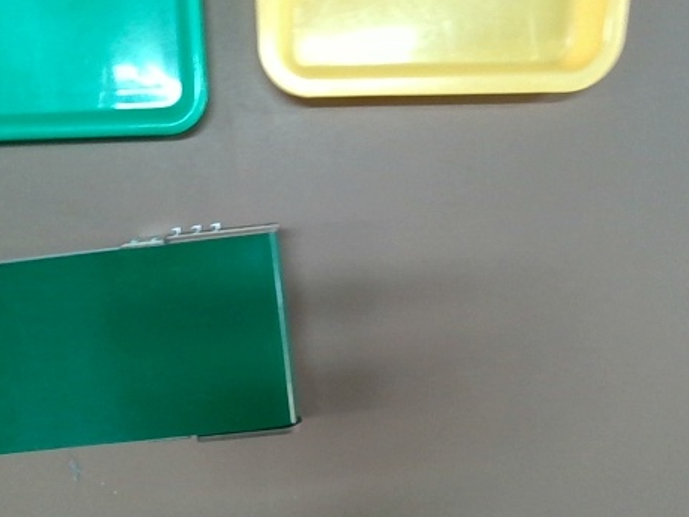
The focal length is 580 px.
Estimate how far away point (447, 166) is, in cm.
46.7
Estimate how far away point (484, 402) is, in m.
0.521
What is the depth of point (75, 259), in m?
0.413
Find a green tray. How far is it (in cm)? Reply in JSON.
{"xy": [139, 342], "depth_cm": 43.0}
